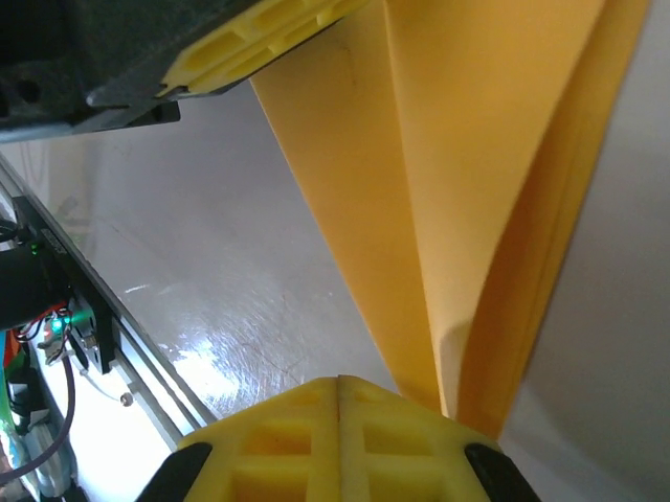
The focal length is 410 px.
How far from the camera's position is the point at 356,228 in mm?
108

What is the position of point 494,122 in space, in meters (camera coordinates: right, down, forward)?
(0.030, -0.024, 0.075)

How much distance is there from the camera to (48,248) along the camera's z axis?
0.335 metres

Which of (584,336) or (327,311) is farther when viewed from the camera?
(327,311)

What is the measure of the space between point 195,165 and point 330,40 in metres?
0.080

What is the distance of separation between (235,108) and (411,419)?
10.4cm

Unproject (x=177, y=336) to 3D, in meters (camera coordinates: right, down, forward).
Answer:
(-0.081, 0.044, 0.213)

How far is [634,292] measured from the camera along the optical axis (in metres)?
0.068

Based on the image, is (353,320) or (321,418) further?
(353,320)

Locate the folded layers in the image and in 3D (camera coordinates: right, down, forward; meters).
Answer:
(471,157), at (0.027, -0.018, 0.080)

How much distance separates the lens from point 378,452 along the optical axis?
0.074m

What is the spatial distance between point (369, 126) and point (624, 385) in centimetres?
7.3

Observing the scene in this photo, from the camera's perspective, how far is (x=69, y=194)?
28.3 centimetres

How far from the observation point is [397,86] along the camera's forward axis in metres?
0.087

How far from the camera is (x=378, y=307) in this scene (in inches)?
4.33

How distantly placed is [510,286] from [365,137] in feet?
0.153

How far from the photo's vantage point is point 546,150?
0.070m

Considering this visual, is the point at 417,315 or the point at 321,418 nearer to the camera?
the point at 321,418
